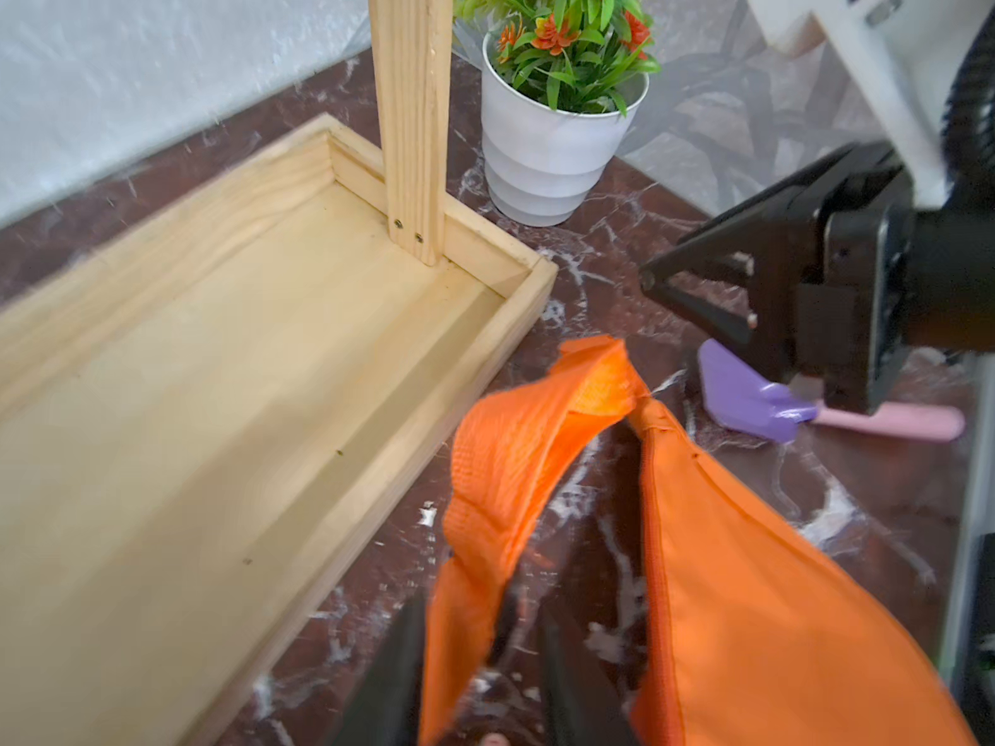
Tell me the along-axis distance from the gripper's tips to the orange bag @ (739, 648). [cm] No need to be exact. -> Approximately 8 cm.
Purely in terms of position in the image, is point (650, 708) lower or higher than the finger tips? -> Point (650, 708) is lower in the image.
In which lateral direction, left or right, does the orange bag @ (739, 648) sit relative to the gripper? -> That's right.
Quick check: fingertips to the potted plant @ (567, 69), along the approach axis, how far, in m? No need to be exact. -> 0.27 m along the approach axis.
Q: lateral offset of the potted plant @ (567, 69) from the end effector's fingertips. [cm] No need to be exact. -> 6 cm to the right.
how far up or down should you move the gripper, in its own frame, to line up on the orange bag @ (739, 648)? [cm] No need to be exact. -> It's 14 cm down.
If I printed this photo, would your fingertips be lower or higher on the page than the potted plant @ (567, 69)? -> In the photo, the fingertips appear lower than the potted plant @ (567, 69).
